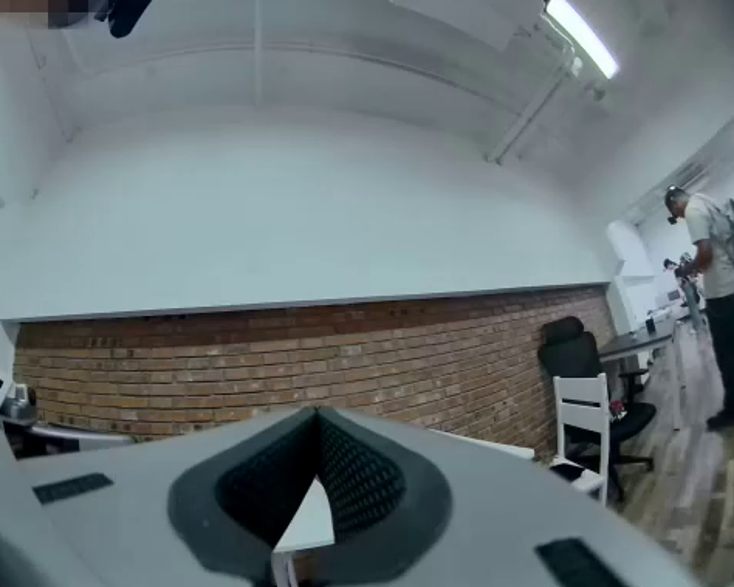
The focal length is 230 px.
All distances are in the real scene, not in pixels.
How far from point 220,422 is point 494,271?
1.735 m

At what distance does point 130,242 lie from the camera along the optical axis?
772 mm

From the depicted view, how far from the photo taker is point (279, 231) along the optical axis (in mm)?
1064

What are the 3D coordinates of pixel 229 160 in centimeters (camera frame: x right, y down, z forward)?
(-79.0, -81.4, 113.3)

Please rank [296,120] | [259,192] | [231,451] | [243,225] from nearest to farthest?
1. [231,451]
2. [243,225]
3. [259,192]
4. [296,120]

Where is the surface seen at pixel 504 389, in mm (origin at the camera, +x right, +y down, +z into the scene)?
(859, 578, 1321)

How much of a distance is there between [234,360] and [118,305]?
0.594 meters

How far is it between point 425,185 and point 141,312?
1.826 meters

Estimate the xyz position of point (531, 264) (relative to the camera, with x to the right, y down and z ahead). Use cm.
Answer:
(127.5, -22.4, 166.4)

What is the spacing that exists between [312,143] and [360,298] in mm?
1134

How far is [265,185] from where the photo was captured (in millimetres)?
1144

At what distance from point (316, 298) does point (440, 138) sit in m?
1.986

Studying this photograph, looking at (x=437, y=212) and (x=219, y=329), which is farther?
(x=437, y=212)

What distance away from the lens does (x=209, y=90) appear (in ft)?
3.783

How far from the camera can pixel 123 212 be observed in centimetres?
79.5

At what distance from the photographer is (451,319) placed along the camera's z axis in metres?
1.377

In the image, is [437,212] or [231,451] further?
[437,212]

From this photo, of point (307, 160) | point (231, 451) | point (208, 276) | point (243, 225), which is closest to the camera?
point (231, 451)

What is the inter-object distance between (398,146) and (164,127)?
69.36 inches

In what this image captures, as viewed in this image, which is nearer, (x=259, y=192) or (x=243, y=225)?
(x=243, y=225)

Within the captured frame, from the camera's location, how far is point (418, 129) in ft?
6.286

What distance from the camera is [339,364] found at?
3.507ft

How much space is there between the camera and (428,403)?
113.7cm
